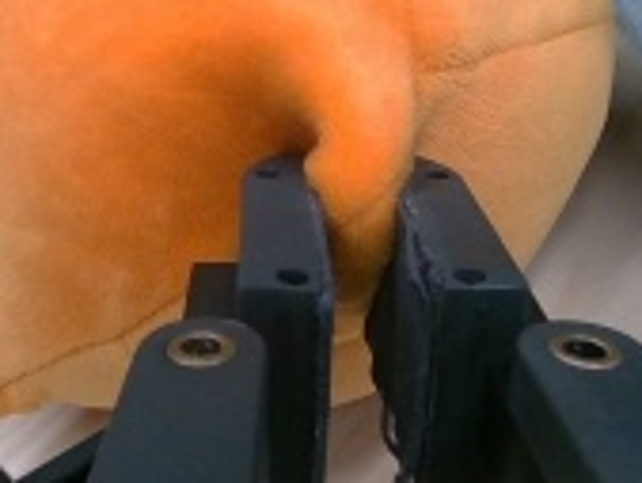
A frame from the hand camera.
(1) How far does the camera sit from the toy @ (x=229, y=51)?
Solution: 98 mm.
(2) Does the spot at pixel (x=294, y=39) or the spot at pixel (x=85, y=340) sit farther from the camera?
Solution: The spot at pixel (x=85, y=340).
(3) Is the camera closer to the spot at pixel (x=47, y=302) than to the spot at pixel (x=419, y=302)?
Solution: No.
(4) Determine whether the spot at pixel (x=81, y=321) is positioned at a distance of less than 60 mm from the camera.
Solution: No.
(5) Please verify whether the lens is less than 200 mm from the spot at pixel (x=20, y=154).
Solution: Yes.
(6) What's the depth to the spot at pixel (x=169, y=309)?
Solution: 121 mm.
